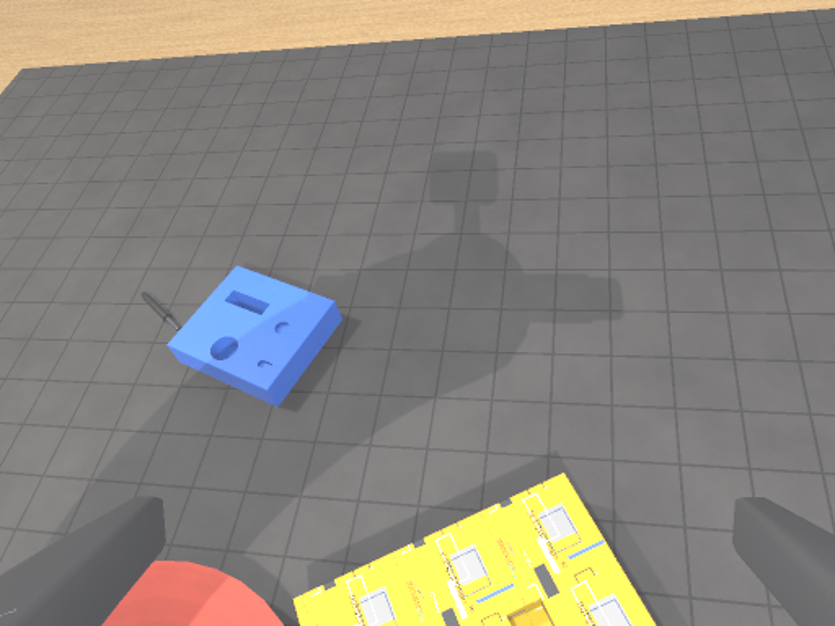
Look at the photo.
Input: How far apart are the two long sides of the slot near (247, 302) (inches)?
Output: About 0.5 inches
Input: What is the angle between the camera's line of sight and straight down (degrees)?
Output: About 39 deg
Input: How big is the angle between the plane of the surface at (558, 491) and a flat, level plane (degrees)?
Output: About 0 deg
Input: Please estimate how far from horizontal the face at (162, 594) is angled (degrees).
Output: About 28 deg
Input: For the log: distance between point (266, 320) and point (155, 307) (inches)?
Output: About 4.6 inches
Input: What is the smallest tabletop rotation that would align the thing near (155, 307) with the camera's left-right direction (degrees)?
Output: About 46 deg
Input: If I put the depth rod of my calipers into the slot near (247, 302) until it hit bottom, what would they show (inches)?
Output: About 0.9 inches
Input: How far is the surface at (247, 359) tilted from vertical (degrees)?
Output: About 90 deg
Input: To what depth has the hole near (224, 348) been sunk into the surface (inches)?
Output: About 0.5 inches
